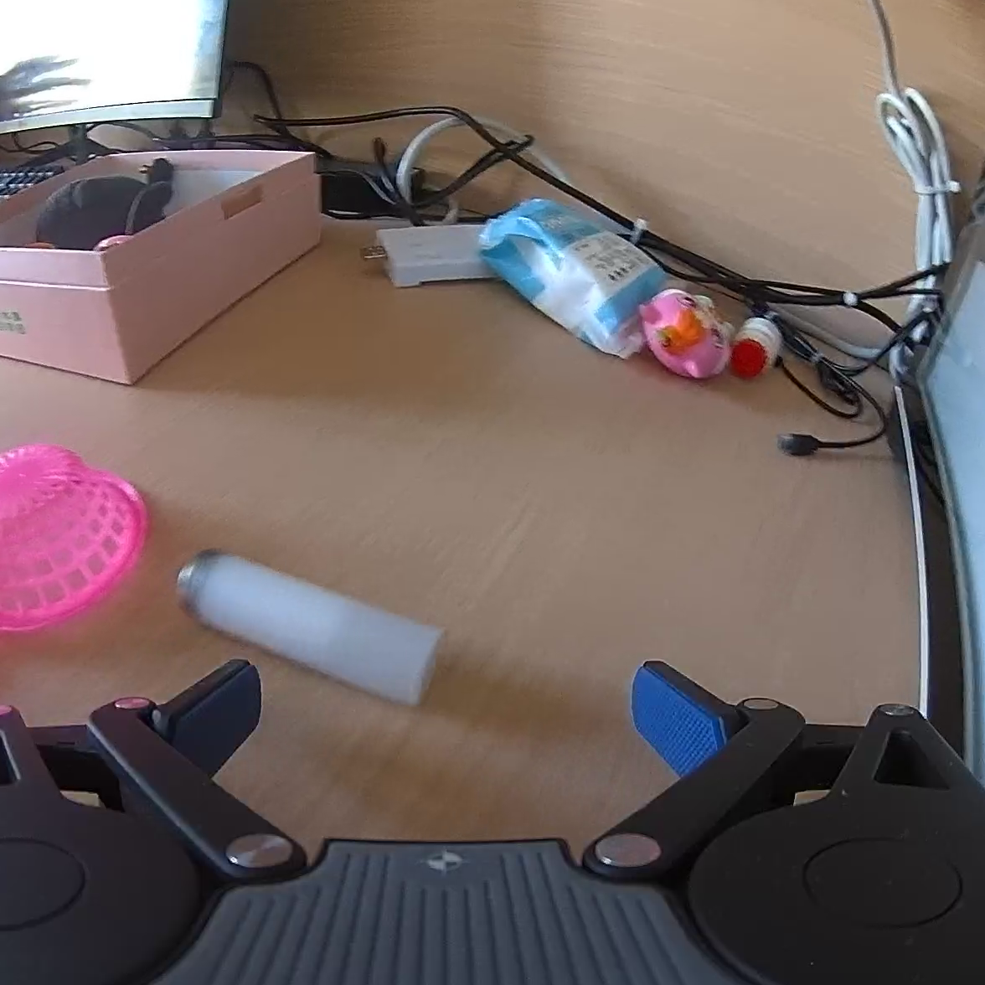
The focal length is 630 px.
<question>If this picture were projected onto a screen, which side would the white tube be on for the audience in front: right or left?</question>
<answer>left</answer>
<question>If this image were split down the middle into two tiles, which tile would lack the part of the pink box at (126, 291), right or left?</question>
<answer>right</answer>
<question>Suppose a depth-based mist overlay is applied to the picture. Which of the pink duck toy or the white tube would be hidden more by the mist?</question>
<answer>the pink duck toy</answer>
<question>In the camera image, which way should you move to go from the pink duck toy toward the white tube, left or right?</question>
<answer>left</answer>
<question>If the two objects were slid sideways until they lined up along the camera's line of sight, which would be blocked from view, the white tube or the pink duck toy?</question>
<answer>the pink duck toy</answer>
